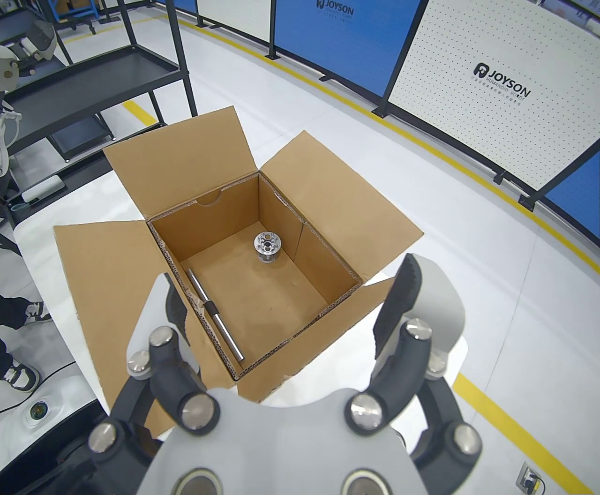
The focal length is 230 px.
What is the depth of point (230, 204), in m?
0.47
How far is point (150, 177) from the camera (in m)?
0.37
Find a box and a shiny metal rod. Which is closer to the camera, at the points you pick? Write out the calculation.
Box: at (197, 186), depth ≈ 41.1 cm
Shiny metal rod: at (211, 308), depth ≈ 45.3 cm
Comparison: 41.1 < 45.3
Closer: box
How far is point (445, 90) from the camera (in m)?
1.69
